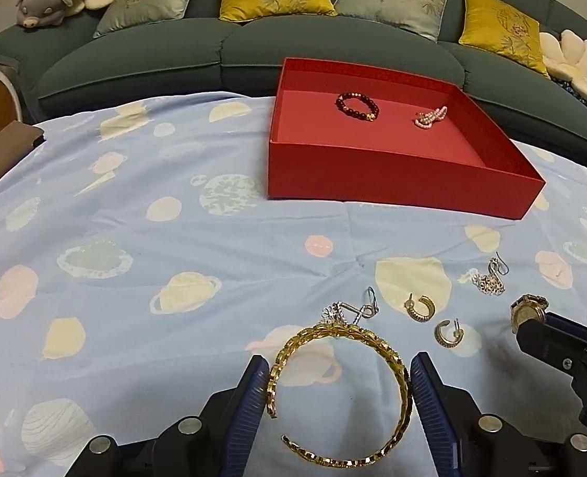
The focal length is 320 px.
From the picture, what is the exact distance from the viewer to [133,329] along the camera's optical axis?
0.17 metres

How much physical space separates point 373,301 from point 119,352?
15.5cm

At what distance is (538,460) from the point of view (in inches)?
1.88

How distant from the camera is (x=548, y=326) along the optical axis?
12.1 centimetres

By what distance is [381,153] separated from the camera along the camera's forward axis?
0.708 feet

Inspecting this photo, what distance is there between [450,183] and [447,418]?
0.21 m

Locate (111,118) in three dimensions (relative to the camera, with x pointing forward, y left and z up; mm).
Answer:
(330, 223, 151)

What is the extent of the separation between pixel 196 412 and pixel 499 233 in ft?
0.87

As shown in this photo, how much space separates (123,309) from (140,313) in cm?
1.3

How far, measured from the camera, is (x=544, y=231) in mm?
250

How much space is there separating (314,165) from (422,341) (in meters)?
0.14

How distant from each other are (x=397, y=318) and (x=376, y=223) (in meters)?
0.08

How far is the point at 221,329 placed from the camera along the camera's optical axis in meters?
0.17

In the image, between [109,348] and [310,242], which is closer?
[109,348]

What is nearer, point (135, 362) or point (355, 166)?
point (135, 362)

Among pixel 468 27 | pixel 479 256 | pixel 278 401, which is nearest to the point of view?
pixel 278 401

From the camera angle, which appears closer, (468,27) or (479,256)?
(479,256)

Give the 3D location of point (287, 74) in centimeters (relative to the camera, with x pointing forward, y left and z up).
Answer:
(39.1, 1.5, 21.8)

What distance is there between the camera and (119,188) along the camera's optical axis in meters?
0.26

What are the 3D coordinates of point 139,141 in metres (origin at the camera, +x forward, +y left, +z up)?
(0.313, 0.170, 0.109)

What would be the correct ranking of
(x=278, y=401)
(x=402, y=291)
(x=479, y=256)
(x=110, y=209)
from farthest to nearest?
(x=110, y=209), (x=479, y=256), (x=402, y=291), (x=278, y=401)

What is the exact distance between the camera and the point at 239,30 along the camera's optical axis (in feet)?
2.75

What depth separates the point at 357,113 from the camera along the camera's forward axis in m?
0.36
